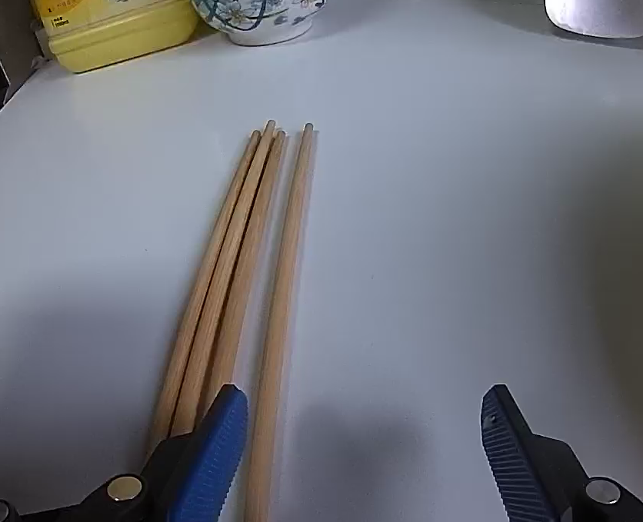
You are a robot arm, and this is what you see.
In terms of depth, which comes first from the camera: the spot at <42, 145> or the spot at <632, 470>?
spot at <632, 470>
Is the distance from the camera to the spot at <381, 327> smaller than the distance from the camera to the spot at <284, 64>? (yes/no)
yes
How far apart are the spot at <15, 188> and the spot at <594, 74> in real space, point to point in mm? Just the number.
397
